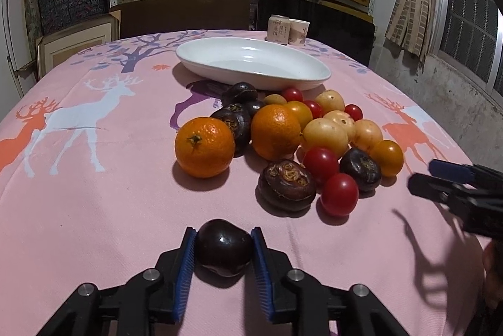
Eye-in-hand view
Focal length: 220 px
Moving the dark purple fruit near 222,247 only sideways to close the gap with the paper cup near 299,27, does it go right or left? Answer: Right
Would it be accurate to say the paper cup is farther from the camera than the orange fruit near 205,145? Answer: Yes
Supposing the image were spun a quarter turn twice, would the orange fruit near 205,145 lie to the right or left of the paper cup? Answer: Right
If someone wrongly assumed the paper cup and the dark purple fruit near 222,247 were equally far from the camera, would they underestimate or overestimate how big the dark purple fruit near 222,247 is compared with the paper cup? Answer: Overestimate
